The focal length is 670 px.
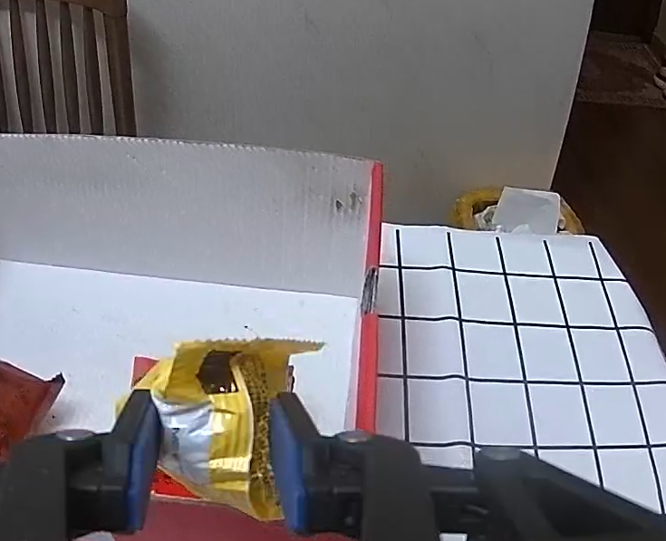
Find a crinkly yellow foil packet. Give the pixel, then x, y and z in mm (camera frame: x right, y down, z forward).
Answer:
(221, 411), at (-23, 30, 141)

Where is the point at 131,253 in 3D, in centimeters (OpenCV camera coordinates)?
(-13.0, -1.1, 42.4)

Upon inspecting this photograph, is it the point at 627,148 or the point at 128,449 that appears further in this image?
the point at 627,148

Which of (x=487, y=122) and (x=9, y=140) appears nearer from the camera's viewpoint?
(x=9, y=140)

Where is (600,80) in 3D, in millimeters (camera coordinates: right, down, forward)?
(1054, -711, 2396)

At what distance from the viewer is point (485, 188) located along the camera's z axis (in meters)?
1.314

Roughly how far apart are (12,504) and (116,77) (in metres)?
0.993

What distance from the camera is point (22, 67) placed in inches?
41.08

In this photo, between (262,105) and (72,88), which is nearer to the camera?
(72,88)

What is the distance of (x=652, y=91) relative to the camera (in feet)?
7.773

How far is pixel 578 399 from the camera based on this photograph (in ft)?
1.290

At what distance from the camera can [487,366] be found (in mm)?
407

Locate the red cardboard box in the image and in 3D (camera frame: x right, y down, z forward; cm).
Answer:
(139, 212), at (-11.8, -3.6, 40.2)

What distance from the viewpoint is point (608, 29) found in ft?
8.821

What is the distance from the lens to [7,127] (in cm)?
111.4

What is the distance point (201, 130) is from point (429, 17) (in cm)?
45.8

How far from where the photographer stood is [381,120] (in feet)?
3.945

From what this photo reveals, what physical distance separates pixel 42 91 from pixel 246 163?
0.860 m

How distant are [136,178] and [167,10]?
761 millimetres
